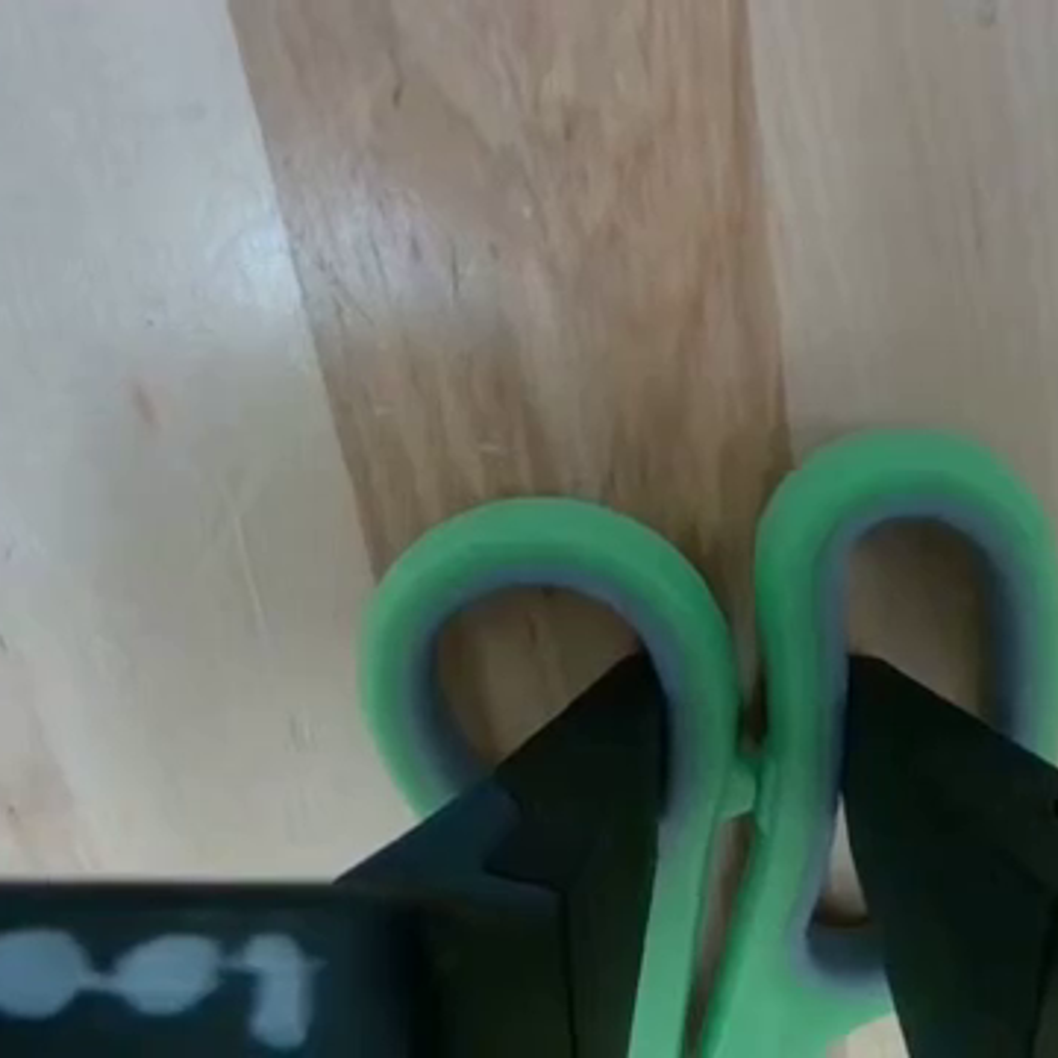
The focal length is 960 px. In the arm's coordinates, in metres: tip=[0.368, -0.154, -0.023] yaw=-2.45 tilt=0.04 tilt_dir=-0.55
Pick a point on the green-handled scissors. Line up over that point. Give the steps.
Green-handled scissors: pixel (733, 706)
Going straight down, the gripper lands at: (756, 704)
Offset right in the image ≈ -0.003 m
Offset up in the image ≈ 0.010 m
Image right, in the arm's axes = (cos(yaw), sin(yaw)) = (cos(-2.45), sin(-2.45)) = (-0.770, -0.638)
Image up, in the arm's axes = (-sin(yaw), cos(yaw)) = (0.638, -0.770)
Move = offset right * image right + offset up * image up = -0.003 * (-0.770, -0.638) + 0.010 * (0.638, -0.770) = (0.009, -0.006) m
New position = tip + move = (0.368, -0.154) + (0.009, -0.006) = (0.377, -0.160) m
Distance to move = sqrt(0.009^2 + (-0.006)^2) = 0.011 m
Lined up before the move (within 0.02 m)? 0.011 < 0.02, so yes
